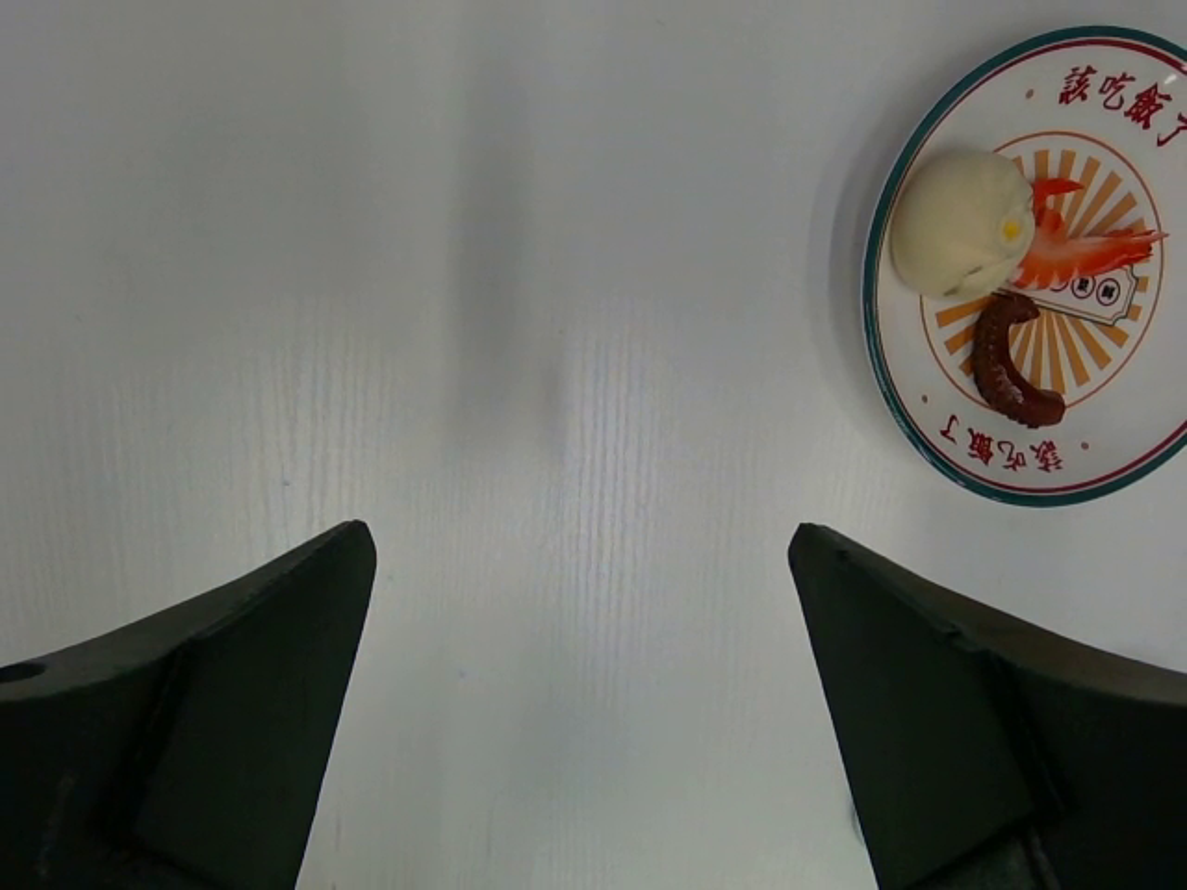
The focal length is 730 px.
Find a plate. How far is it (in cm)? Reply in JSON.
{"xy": [1082, 102], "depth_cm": 30.4}
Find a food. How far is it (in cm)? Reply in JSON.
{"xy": [961, 227], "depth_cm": 27.1}
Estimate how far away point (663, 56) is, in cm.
28.1
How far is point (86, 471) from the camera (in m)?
0.275
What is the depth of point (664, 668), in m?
0.333
